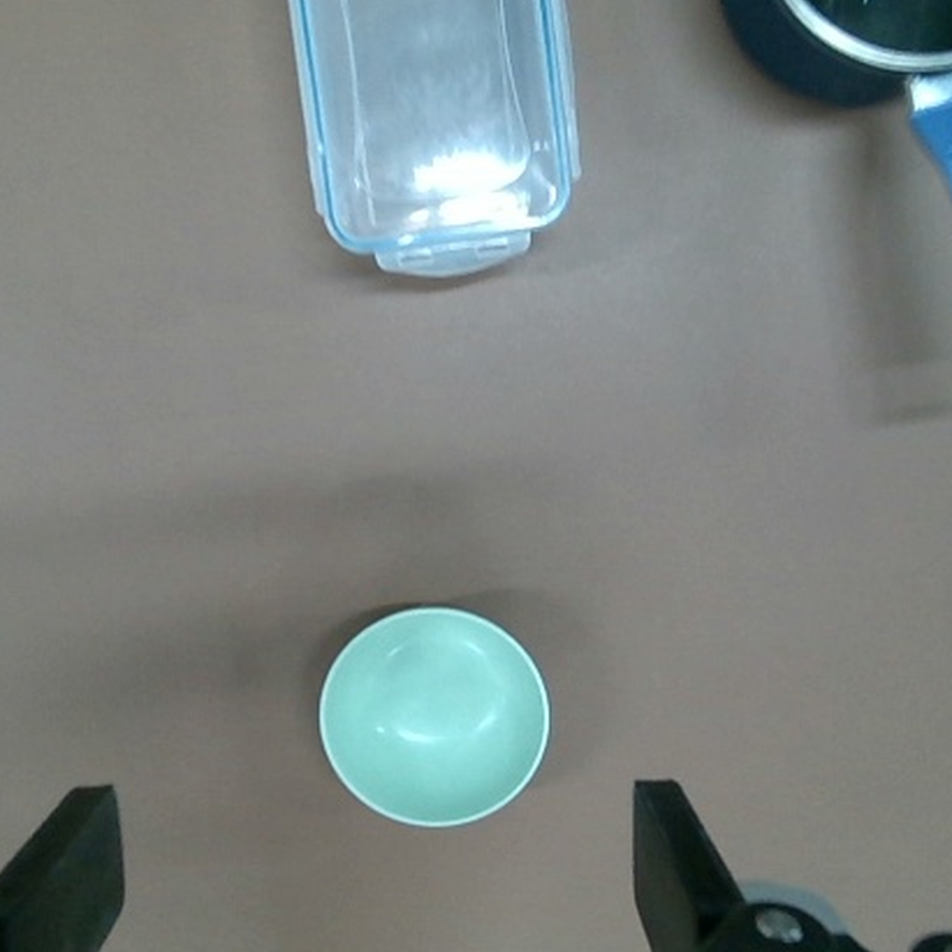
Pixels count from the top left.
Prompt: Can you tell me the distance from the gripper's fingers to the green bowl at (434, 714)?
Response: Around 41.4 centimeters

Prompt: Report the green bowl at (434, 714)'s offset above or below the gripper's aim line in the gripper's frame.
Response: Down: 13.9 centimeters

